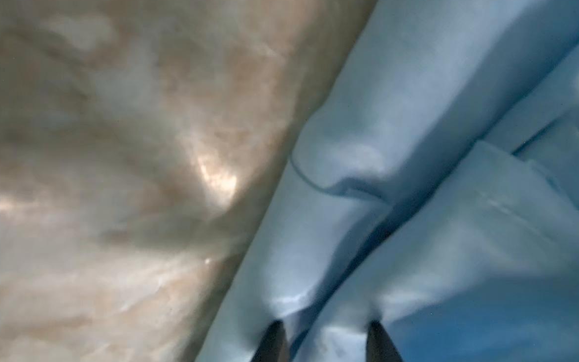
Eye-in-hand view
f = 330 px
Tell me the distance from the camera to the point at x=157, y=179. Measure in mm. Use a full sentence.
Answer:
The estimated depth of the point at x=157, y=179 from the camera is 74 mm.
Using depth, how far is the point at x=357, y=351 from the point at x=157, y=179 (mm)? Use a full sentence.
Answer:
The distance from the point at x=357, y=351 to the point at x=157, y=179 is 73 mm.
Does the point at x=390, y=126 appear closer to the camera than the point at x=357, y=351 in this picture? Answer yes or no.
Answer:
yes
What depth does the camera see the point at x=257, y=79 at (mm)? Use a full sentence.
Answer:
Looking through the camera, the point at x=257, y=79 is about 68 mm away.
